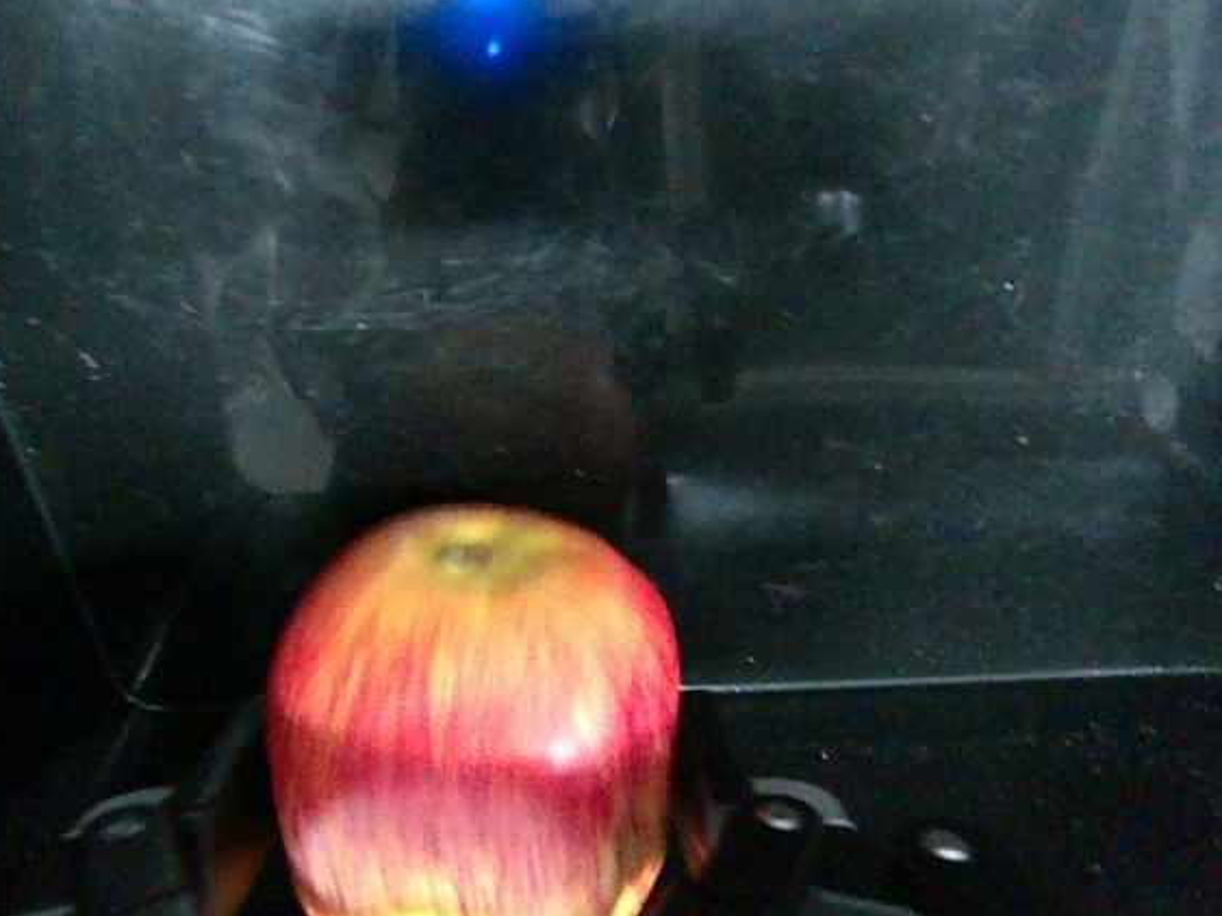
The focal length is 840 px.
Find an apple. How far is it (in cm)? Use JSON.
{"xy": [474, 702], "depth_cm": 12.0}
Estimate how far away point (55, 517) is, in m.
0.167
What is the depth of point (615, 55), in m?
0.125
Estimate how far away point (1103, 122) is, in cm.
13.0
